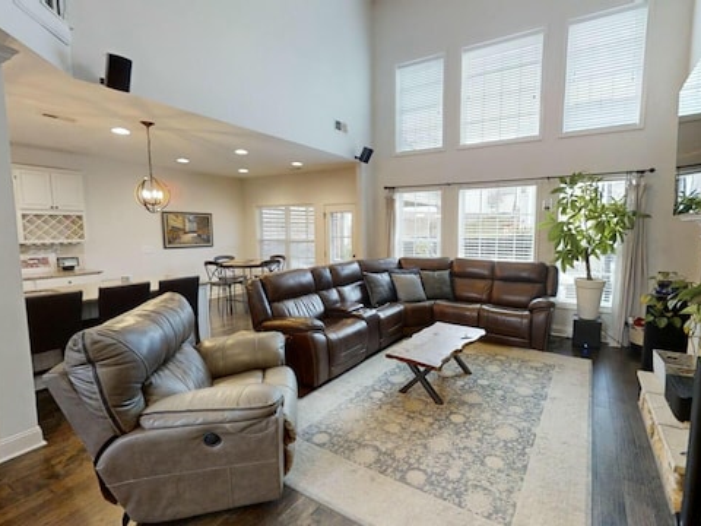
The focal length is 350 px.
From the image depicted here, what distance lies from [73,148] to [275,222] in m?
3.44

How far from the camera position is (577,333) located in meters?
3.96

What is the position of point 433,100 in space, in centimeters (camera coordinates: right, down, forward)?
(135, -260, 552)

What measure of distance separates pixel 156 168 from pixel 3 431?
5357 mm

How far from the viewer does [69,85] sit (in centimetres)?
307

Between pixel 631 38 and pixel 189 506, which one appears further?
pixel 631 38

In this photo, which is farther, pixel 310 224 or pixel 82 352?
pixel 310 224

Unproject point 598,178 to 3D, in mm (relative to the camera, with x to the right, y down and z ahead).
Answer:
(3055, -1032, 4005)

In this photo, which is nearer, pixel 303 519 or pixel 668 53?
pixel 303 519

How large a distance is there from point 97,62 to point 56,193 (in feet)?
11.4

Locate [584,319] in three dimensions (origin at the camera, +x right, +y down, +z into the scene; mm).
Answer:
(2855, 682, 3970)

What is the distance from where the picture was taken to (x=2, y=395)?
7.99ft

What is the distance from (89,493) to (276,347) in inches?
47.3

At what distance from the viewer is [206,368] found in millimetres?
2412

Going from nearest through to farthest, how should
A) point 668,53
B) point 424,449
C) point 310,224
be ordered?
point 424,449, point 668,53, point 310,224

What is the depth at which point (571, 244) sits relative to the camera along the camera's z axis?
152 inches

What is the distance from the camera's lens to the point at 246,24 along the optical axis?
4104 mm

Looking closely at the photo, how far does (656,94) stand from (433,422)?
4.49 meters

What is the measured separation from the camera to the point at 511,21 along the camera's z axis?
15.3ft

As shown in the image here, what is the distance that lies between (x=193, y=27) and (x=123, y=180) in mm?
3643

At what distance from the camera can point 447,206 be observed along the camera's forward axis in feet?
17.6

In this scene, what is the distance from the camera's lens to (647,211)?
3.82 metres

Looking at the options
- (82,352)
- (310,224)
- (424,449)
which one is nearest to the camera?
(82,352)
